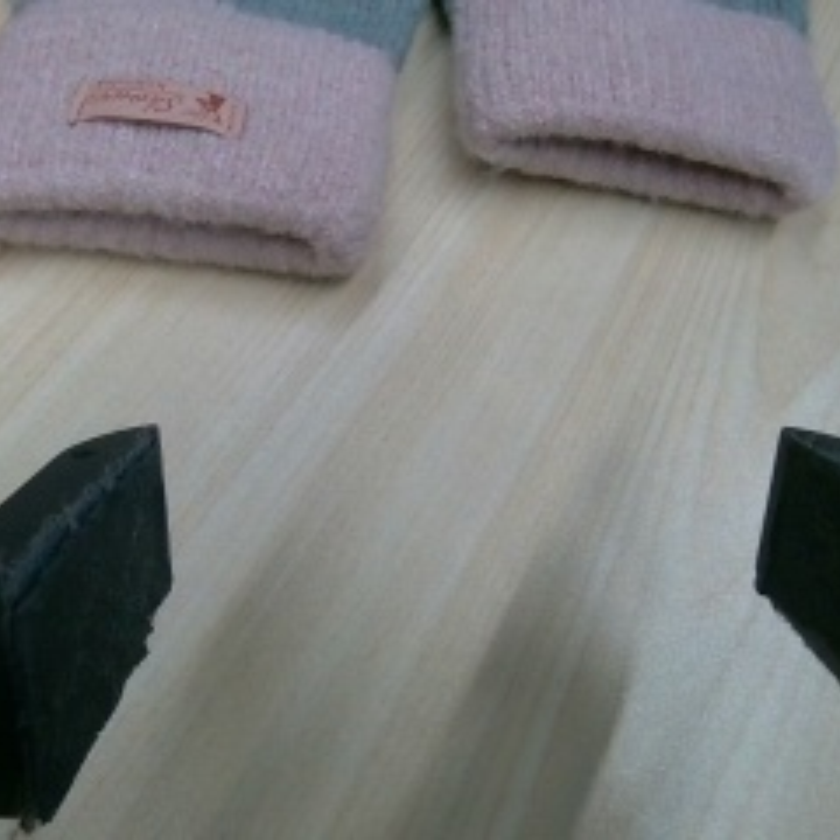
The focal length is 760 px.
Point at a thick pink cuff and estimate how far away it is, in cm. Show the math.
Pixel: (642, 96)
Edge pixels: (457, 59), (835, 129)
Apparent size = sqrt((835 - 457)^2 + (129 - 59)^2) = 384 px
Actual size: about 8.2 cm
Depth = focal length * actual size / apparent size = 760 * 8.2 / 384 = 16.2 cm
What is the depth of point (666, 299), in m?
0.154
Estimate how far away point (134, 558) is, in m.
0.083
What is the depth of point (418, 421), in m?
0.136
